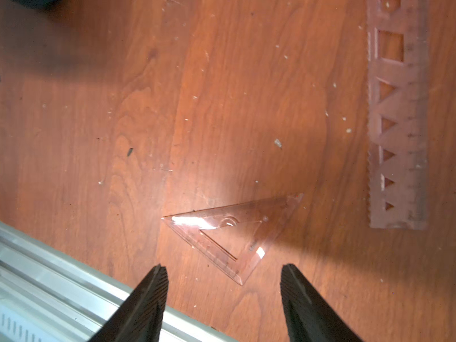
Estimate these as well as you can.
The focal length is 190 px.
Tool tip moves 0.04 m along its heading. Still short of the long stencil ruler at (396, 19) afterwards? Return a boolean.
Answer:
True
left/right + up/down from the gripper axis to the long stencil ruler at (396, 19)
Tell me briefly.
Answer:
Move 0.11 m to the right and 0.11 m up.
